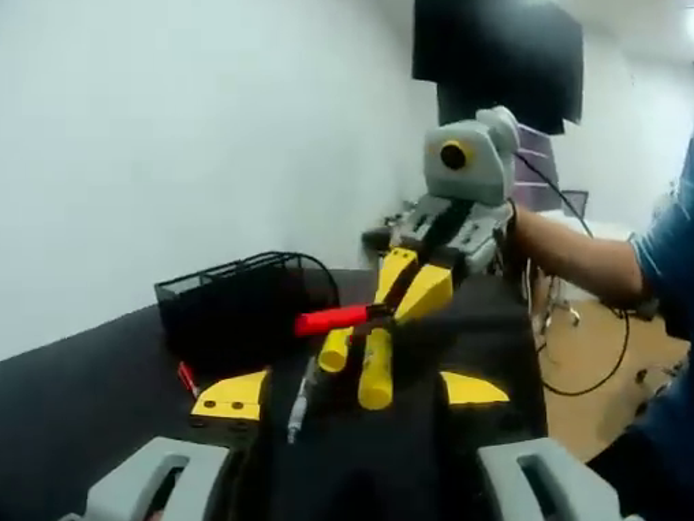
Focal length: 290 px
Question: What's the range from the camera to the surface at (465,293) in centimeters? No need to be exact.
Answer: 49 cm

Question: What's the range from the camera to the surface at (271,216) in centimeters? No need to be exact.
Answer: 86 cm

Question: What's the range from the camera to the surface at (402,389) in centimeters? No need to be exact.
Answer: 26 cm

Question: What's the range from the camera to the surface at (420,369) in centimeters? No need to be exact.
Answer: 28 cm

